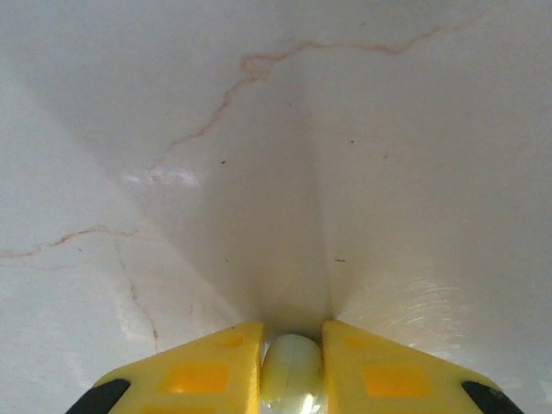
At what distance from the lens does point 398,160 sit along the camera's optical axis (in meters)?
0.063

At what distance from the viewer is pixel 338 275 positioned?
0.080m

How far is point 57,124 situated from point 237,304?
2.06 inches

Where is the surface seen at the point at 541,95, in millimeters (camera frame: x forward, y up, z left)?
(53, 16, -38)

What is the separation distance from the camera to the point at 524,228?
67mm

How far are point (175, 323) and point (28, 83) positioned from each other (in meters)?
0.062

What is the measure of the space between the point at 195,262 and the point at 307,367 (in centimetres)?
3.5

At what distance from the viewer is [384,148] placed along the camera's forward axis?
2.43 inches

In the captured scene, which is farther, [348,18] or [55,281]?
[55,281]

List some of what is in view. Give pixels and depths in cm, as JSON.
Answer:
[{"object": "white table", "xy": [387, 163], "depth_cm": 6.3}, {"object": "mint-white rounded plastic earbud", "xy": [292, 373], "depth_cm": 8.7}]

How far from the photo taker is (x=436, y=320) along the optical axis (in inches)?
3.27

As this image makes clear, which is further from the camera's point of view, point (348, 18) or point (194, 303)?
point (194, 303)

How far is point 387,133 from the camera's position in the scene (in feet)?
0.197

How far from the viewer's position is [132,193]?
75 millimetres

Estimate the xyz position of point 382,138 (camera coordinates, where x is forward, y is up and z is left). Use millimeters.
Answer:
(61, 11, -17)

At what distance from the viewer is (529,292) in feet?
0.245

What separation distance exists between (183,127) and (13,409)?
13.9 centimetres

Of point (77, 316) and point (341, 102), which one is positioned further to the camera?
point (77, 316)
